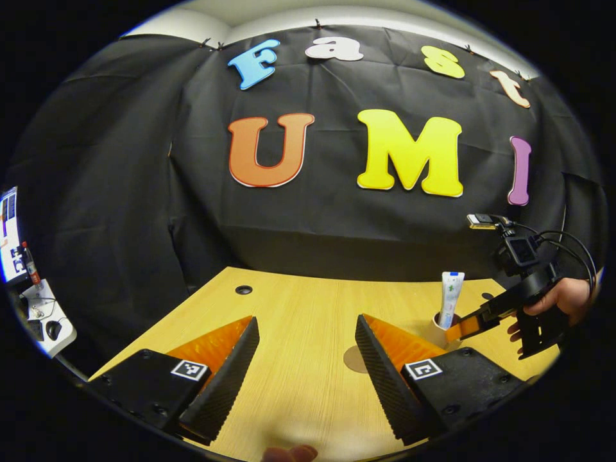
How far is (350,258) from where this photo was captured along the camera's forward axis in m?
0.585

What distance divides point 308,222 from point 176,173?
516 mm

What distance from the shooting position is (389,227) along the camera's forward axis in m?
0.557

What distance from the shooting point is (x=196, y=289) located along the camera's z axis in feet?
2.303

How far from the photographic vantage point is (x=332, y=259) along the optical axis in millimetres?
595

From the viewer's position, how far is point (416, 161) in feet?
1.695

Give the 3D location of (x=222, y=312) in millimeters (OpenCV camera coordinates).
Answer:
(-200, 212, 407)

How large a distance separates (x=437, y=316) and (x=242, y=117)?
873 mm

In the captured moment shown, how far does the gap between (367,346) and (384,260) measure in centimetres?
50.0

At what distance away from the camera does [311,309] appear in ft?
1.477

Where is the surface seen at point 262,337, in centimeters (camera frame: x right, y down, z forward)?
(-9.2, 24.0, 34.4)

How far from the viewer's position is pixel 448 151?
477 mm

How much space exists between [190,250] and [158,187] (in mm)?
285

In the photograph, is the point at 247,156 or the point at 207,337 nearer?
the point at 207,337

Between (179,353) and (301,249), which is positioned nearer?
(179,353)

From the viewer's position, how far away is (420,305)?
449 mm

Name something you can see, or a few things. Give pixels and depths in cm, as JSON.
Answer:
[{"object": "cup", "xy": [436, 326], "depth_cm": 28.6}, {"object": "coaster", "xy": [353, 360], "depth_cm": 28.9}]

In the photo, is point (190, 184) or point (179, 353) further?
point (190, 184)
